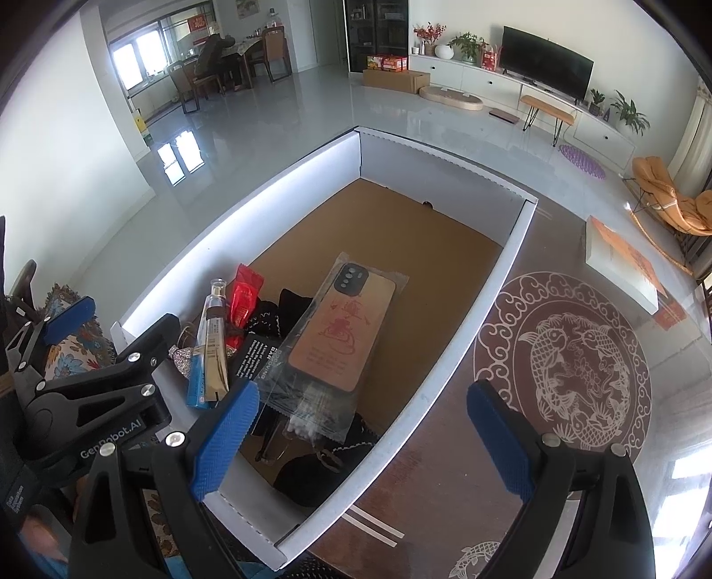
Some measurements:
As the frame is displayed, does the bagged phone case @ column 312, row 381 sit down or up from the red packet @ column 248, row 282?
down
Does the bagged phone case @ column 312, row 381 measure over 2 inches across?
yes
